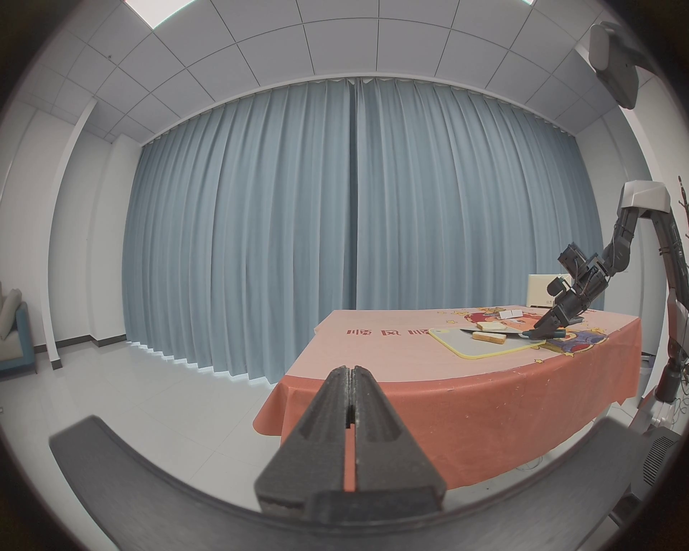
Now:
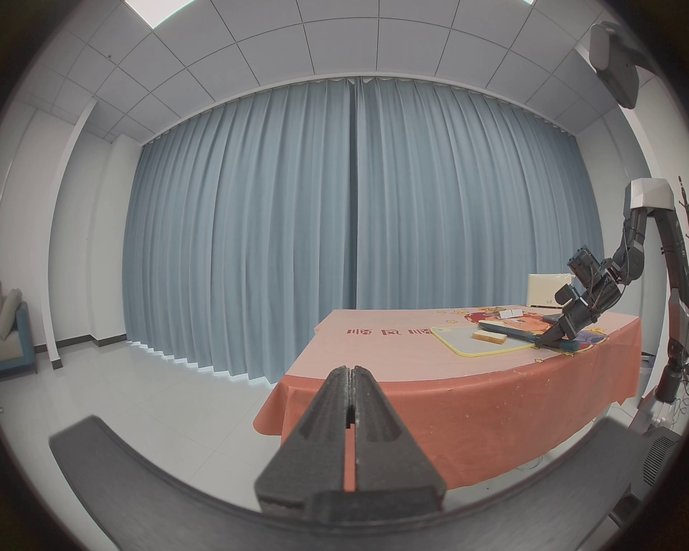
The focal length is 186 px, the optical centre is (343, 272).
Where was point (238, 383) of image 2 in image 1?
[238, 383]
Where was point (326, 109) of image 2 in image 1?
[326, 109]
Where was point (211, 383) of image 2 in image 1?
[211, 383]
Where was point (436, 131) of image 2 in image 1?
[436, 132]
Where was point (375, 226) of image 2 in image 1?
[375, 227]
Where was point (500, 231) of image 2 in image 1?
[500, 232]
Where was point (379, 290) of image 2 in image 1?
[379, 290]
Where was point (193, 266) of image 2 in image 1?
[193, 266]
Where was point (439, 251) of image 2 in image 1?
[439, 251]
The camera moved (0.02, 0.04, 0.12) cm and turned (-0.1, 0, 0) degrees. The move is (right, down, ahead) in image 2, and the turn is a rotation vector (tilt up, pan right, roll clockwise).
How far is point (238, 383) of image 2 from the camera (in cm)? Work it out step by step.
Same point in image 1: (238, 383)
Lens distortion: too large to triangulate
Depth by eye ≈ 128.5 cm
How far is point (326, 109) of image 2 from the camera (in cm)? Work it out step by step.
Same point in image 1: (326, 109)
Lens distortion: too large to triangulate
Depth by eye ≈ 130.1 cm
